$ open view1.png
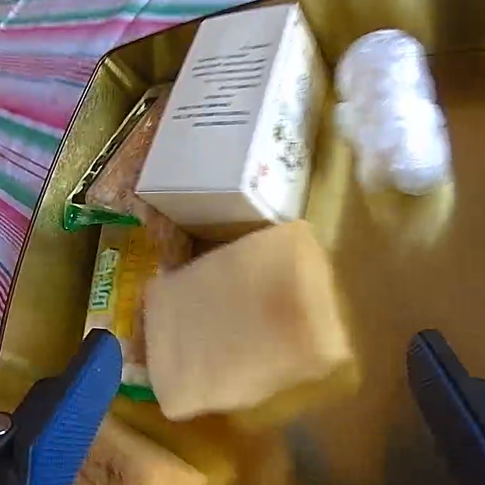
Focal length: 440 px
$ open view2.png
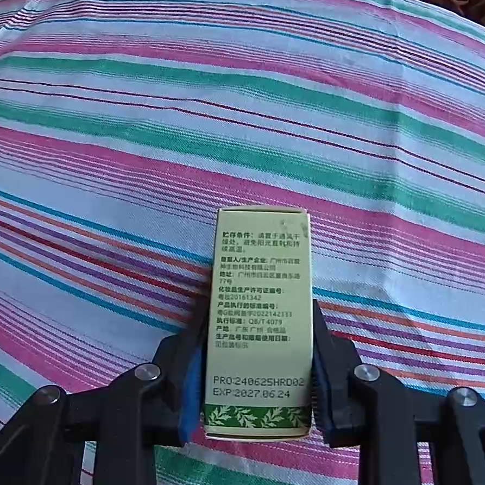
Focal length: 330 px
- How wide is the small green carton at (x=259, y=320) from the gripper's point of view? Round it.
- It's about 3 centimeters across.
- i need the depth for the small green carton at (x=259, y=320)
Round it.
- Its depth is about 9 centimeters.
